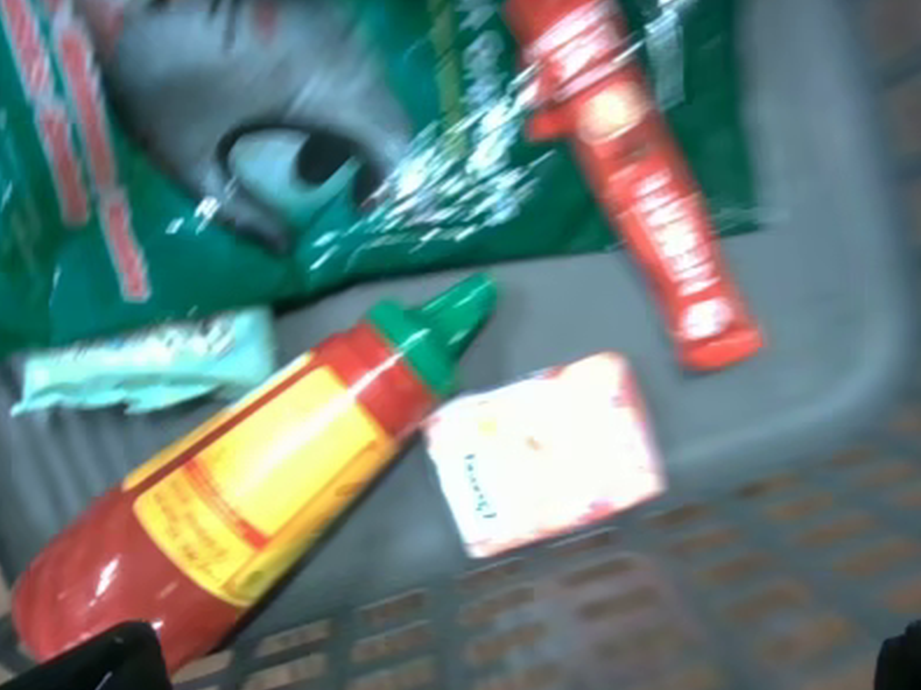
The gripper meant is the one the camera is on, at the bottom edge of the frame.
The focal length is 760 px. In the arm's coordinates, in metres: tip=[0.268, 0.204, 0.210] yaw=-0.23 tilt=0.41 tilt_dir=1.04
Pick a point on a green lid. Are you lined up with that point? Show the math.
Green lid: at (427, 332)
Spot straight below the gripper: (469, 458)
Gap right in the picture ≈ -0.014 m
Gap up in the picture ≈ 0.044 m
Picture right, in the arm's axes = (cos(yaw), sin(yaw)) = (cos(-0.23), sin(-0.23)) = (0.974, -0.228)
Picture up, in the arm's axes = (-sin(yaw), cos(yaw)) = (0.228, 0.974)
Move = gap right · picture right + gap up · picture up = -0.014 · (0.974, -0.228) + 0.044 · (0.228, 0.974) = (-0.004, 0.046) m
Goal = tip + move = (0.268, 0.204) + (-0.004, 0.046) = (0.264, 0.250) m
Length of the move = √((-0.004)² + 0.046²) = 0.046 m
Lined up (within 0.02 m)? 0.046 ≥ 0.02, so no
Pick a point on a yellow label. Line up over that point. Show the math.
Yellow label: at (236, 511)
Spot straight below the gripper: (469, 458)
Gap right in the picture ≈ -0.072 m
Gap up in the picture ≈ -0.012 m
Picture right, in the arm's axes = (cos(yaw), sin(yaw)) = (cos(-0.23), sin(-0.23)) = (0.974, -0.228)
Picture up, in the arm's axes = (-sin(yaw), cos(yaw)) = (0.228, 0.974)
Move = gap right · picture right + gap up · picture up = -0.072 · (0.974, -0.228) + (-0.012) · (0.228, 0.974) = (-0.073, 0.005) m
Goal = tip + move = (0.268, 0.204) + (-0.073, 0.005) = (0.195, 0.209) m
Length of the move = √((-0.073)² + 0.005²) = 0.073 m
Lined up before moving (within 0.02 m)? 0.073 ≥ 0.02, so no
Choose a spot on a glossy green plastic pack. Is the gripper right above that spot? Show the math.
Glossy green plastic pack: at (138, 150)
Spot straight below the gripper: (469, 458)
Gap right in the picture ≈ -0.097 m
Gap up in the picture ≈ 0.095 m
Picture right, in the arm's axes = (cos(yaw), sin(yaw)) = (cos(-0.23), sin(-0.23)) = (0.974, -0.228)
Picture up, in the arm's axes = (-sin(yaw), cos(yaw)) = (0.228, 0.974)
Move = gap right · picture right + gap up · picture up = -0.097 · (0.974, -0.228) + 0.095 · (0.228, 0.974) = (-0.073, 0.115) m
Goal = tip + move = (0.268, 0.204) + (-0.073, 0.115) = (0.195, 0.319) m
Length of the move = √((-0.073)² + 0.115²) = 0.136 m
Lined up (within 0.02 m)? 0.136 ≥ 0.02, so no
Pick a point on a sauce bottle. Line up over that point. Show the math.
Sauce bottle: at (185, 544)
Spot straight below the gripper: (469, 458)
Gap right in the picture ≈ -0.086 m
Gap up in the picture ≈ -0.021 m
Picture right, in the arm's axes = (cos(yaw), sin(yaw)) = (cos(-0.23), sin(-0.23)) = (0.974, -0.228)
Picture up, in the arm's axes = (-sin(yaw), cos(yaw)) = (0.228, 0.974)
Move = gap right · picture right + gap up · picture up = -0.086 · (0.974, -0.228) + (-0.021) · (0.228, 0.974) = (-0.089, -0.001) m
Goal = tip + move = (0.268, 0.204) + (-0.089, -0.001) = (0.179, 0.203) m
Length of the move = √((-0.089)² + (-0.001)²) = 0.089 m
Lined up before moving (within 0.02 m)? 0.089 ≥ 0.02, so no
